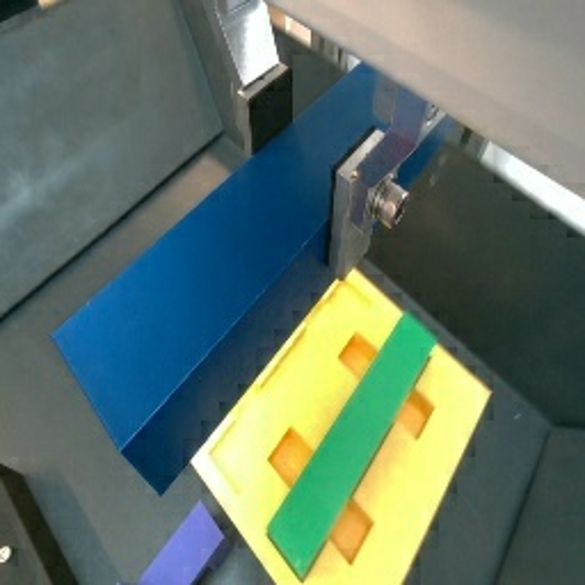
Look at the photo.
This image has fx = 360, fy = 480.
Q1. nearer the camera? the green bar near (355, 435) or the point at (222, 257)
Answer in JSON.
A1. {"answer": "point at (222, 257)"}

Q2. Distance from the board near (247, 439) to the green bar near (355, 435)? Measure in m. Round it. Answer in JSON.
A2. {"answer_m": 0.10}

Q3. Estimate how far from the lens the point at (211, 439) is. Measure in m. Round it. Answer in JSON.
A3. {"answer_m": 0.32}

